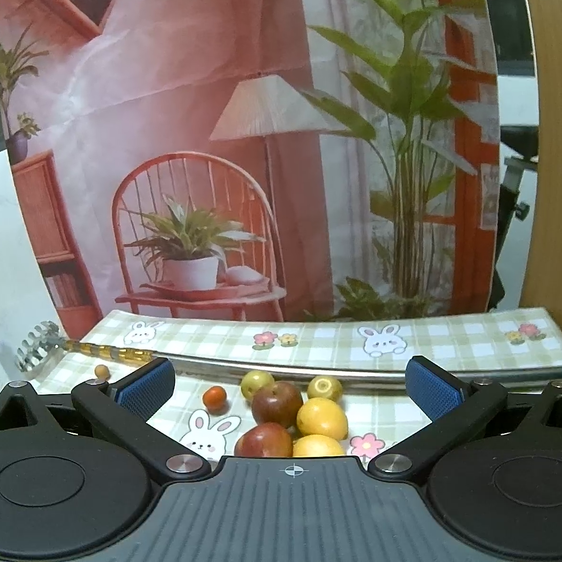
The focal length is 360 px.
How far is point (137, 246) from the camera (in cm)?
82.2
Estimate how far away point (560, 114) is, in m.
0.40
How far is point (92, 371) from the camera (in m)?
0.56
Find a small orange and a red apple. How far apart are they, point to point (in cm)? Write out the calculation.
Small orange: at (215, 397), depth ≈ 45.9 cm
Red apple: at (278, 402), depth ≈ 40.7 cm
Offset in the image plane ≈ 9.0 cm
Depth offset = 45.9 − 40.7 = 5.2 cm
Distance = √(offset in the image plane² + depth offset²) = √(9.0² + 5.2²) = 10.4 cm
